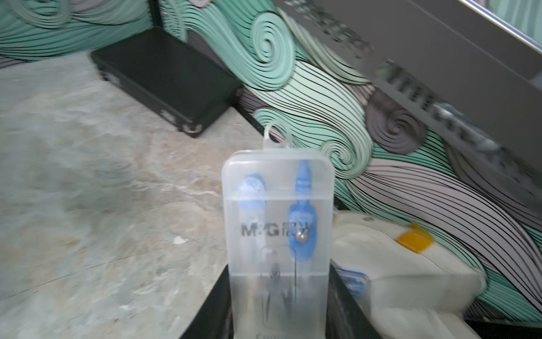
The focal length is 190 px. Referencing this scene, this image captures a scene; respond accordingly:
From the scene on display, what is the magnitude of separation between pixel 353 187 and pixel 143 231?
1.512 ft

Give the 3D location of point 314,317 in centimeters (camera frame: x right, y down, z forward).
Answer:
(1.7, 6.0, 8.1)

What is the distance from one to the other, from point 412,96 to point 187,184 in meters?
0.438

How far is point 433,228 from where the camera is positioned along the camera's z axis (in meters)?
0.398

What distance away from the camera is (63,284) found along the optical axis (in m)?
0.291

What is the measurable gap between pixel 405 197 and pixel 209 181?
1.419 ft

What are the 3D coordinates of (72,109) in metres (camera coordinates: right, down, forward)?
(-0.449, -0.120, 0.422)

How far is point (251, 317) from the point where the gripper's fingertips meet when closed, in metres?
0.020

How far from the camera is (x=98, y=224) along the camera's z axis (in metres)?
0.339

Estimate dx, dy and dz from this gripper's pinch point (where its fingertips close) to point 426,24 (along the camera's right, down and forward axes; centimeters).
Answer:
(16.9, -20.0, 11.8)

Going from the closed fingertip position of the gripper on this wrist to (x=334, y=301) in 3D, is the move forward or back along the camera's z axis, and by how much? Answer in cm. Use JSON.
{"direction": "back", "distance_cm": 2.2}

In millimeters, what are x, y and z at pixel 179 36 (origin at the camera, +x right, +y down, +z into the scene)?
(-291, -374, 583)

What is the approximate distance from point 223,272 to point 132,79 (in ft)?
1.696

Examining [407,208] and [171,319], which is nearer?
[171,319]

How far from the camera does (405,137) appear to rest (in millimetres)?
353

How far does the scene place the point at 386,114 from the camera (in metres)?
0.354

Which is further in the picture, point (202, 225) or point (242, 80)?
point (242, 80)

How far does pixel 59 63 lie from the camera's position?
469mm

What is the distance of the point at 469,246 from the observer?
1.220 ft

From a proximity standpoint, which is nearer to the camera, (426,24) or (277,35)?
(426,24)

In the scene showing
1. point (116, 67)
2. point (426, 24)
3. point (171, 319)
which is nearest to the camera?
point (426, 24)

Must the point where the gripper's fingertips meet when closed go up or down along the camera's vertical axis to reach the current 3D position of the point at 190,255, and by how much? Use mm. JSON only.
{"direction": "down", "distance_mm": 105}

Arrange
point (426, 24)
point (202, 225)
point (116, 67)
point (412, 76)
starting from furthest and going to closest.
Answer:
1. point (116, 67)
2. point (202, 225)
3. point (412, 76)
4. point (426, 24)

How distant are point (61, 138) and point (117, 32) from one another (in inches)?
16.17

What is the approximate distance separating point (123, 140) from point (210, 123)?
19.4cm

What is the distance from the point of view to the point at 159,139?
0.451 metres

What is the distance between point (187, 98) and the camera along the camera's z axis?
46.1 cm
